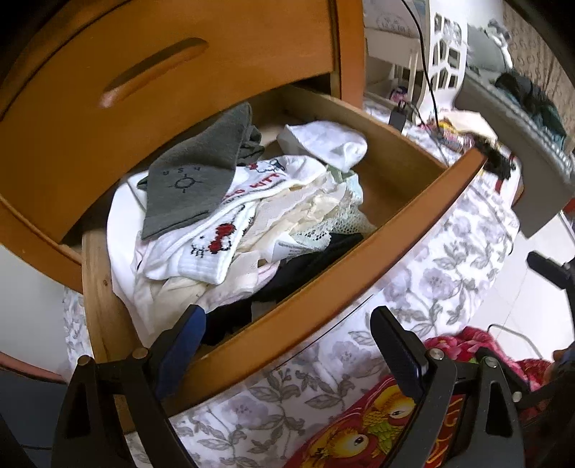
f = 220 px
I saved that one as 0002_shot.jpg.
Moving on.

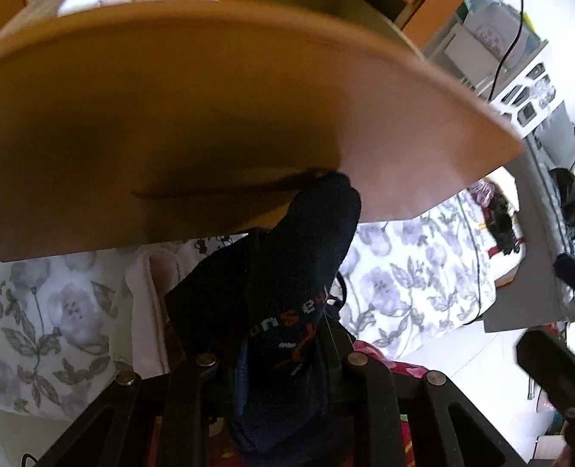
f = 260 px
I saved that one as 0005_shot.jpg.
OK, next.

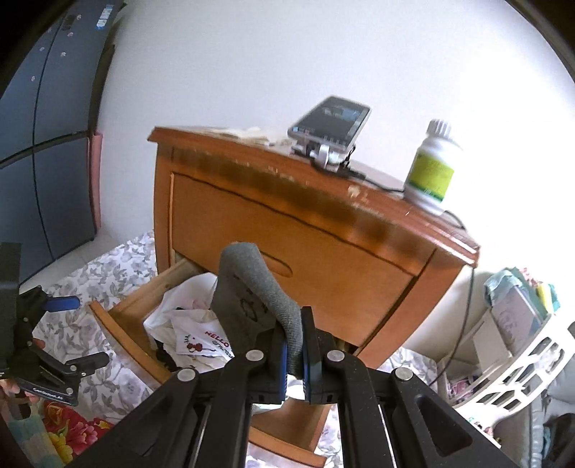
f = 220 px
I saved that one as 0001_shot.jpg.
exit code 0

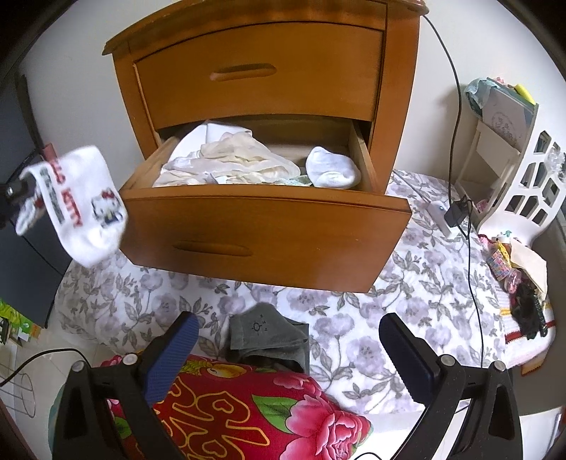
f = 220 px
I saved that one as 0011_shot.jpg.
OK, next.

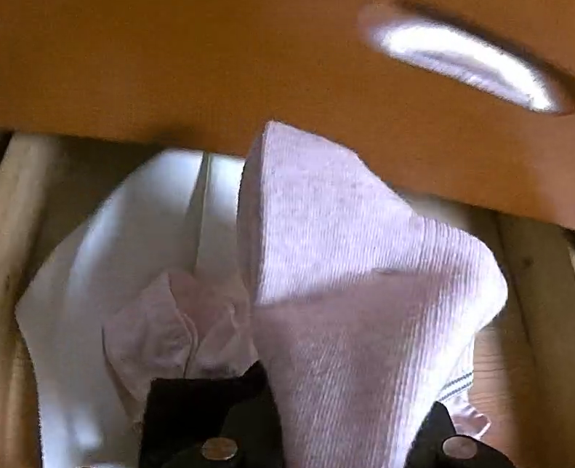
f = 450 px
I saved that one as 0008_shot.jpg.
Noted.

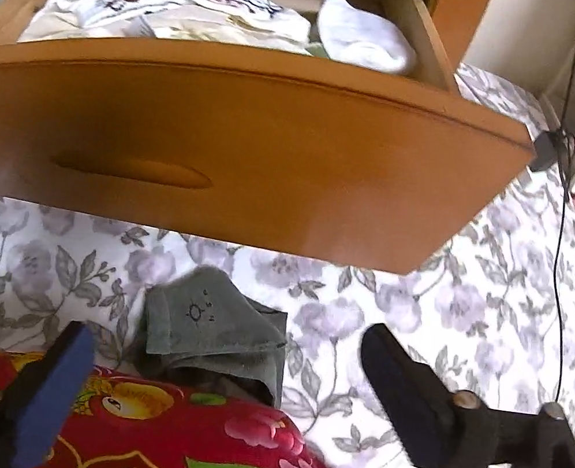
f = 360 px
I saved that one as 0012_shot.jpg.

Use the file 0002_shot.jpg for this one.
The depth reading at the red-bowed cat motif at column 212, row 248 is 5.2 inches.
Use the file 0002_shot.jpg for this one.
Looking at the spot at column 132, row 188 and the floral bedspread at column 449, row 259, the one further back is the floral bedspread at column 449, row 259.
